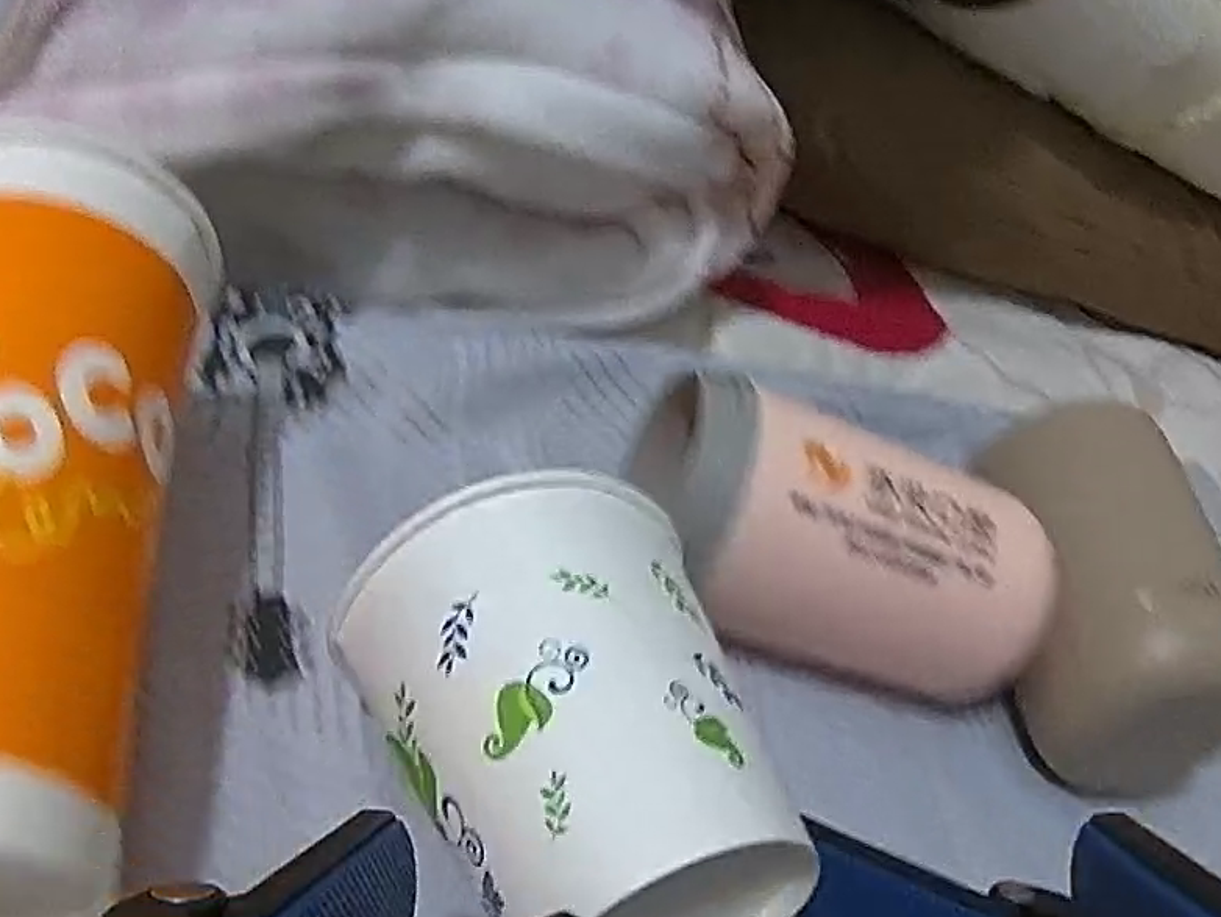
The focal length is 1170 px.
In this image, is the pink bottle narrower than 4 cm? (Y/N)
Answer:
N.
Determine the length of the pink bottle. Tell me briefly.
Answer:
A ruler laid along the pink bottle would read about 11.6 cm.
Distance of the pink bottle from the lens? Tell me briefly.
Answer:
Along the camera's viewing axis, the pink bottle is 27.3 cm out.
